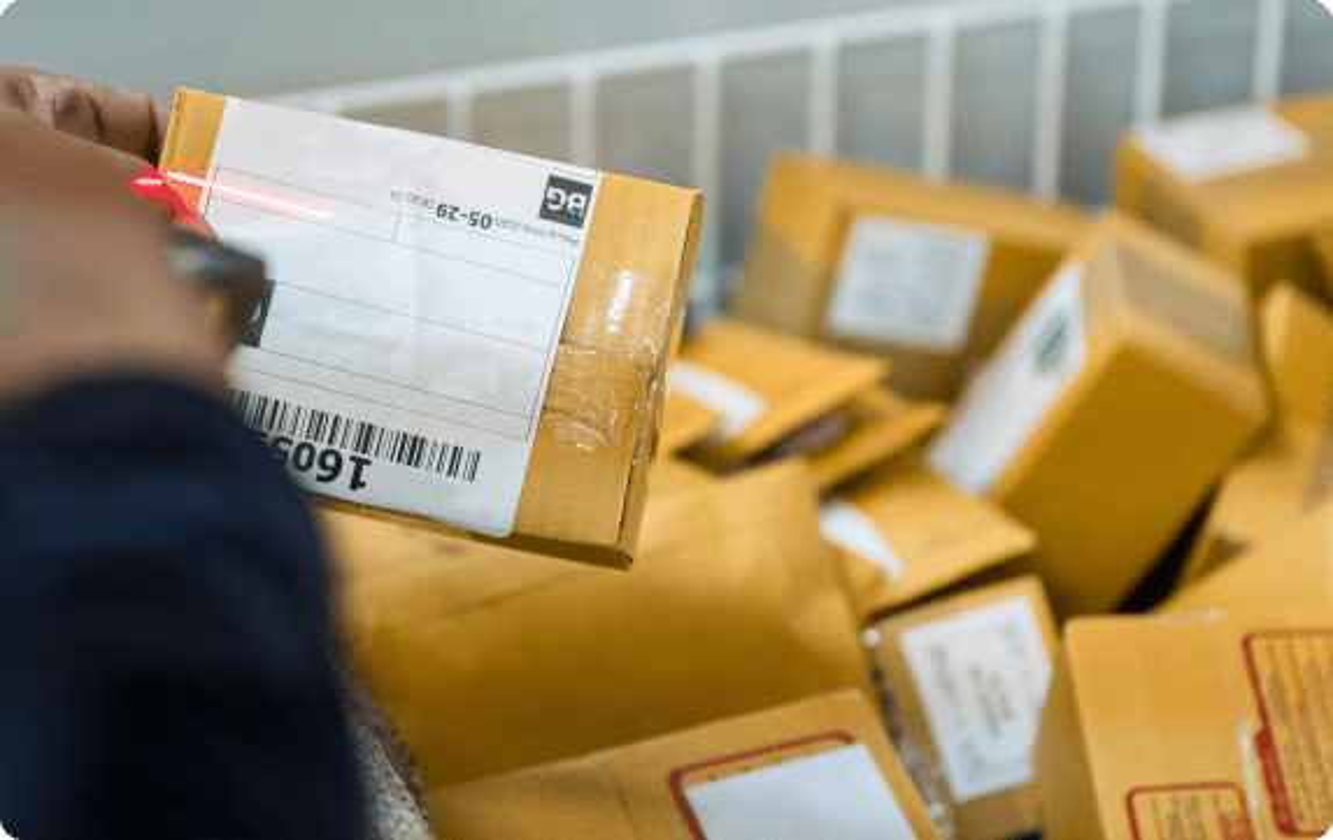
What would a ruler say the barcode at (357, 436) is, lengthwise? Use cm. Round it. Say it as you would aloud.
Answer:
seven centimetres
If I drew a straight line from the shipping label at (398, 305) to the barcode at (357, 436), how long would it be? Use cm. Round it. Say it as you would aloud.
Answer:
four centimetres
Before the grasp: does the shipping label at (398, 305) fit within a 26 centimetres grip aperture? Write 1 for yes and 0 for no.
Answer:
1
